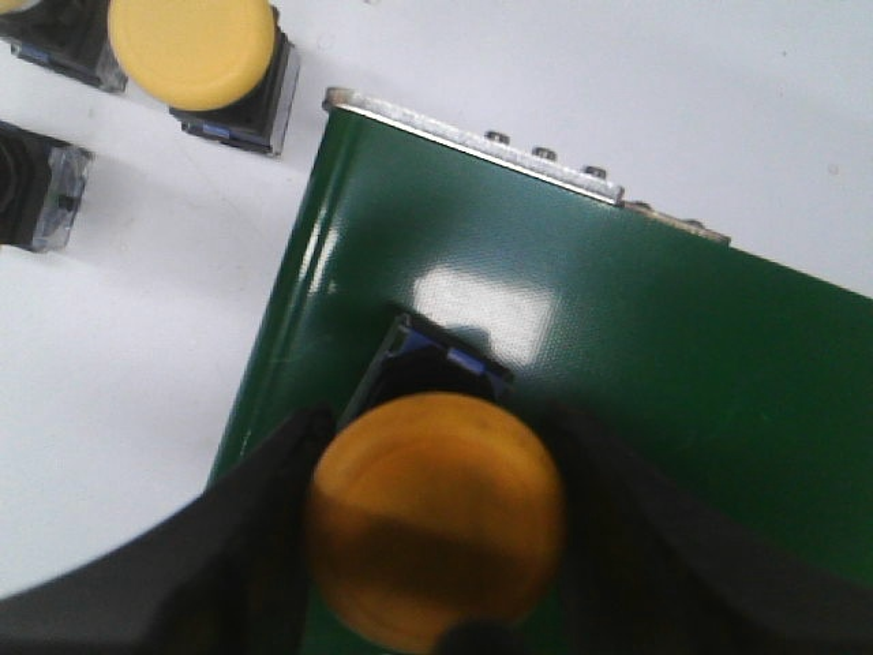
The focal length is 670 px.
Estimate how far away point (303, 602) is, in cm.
10.8
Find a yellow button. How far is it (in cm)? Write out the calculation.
Position in the image: (198, 53)
Opposite edges: (116, 55), (270, 55)
Apparent size = 270 − 116 = 154 px
True size ≈ 3.6 cm
Depth = focal length × true size / apparent size = 670 × 3.6 / 154 = 15.7 cm
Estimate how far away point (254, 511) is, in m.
0.09
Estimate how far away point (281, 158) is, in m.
0.24
